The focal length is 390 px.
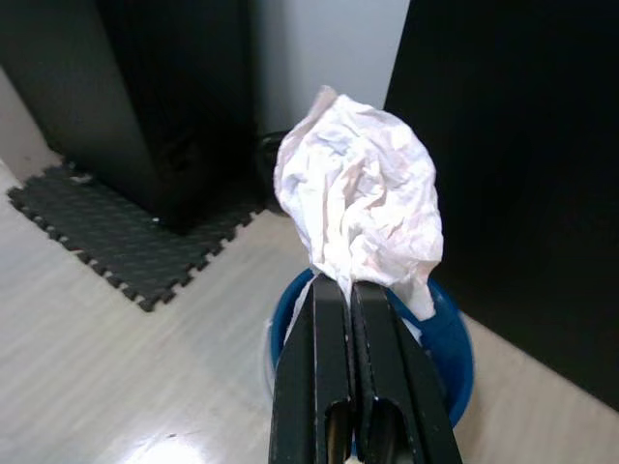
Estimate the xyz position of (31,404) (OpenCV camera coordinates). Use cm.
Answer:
(-52.9, 33.6, 73.7)

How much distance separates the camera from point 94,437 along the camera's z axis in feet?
2.324

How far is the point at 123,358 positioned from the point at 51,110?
0.586 m

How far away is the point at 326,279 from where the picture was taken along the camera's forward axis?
0.105 meters

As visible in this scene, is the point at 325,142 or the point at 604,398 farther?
the point at 604,398

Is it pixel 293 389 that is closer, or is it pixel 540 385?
pixel 293 389

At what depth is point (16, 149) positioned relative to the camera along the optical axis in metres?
0.951

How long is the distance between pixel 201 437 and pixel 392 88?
726 mm

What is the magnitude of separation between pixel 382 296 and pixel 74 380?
2.843 ft

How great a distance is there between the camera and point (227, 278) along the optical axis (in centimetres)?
94.2

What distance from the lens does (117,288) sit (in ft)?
2.892

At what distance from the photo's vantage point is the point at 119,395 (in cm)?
76.4

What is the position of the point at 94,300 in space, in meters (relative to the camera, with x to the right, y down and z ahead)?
(-0.481, 0.162, 0.863)

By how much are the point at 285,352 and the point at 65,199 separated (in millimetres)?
1120

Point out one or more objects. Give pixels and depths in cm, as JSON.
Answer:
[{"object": "crumpled white paper", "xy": [363, 203], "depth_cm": 11.8}]

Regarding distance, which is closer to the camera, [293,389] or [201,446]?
[293,389]

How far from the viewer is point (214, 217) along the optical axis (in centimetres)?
101.4

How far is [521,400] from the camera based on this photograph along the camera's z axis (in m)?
0.814
